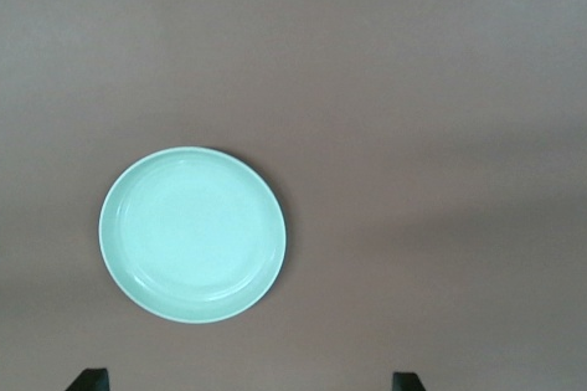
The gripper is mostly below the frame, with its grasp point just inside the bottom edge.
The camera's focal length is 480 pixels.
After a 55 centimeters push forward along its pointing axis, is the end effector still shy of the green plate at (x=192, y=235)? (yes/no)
no
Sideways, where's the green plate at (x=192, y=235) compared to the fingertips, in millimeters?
91 millimeters left
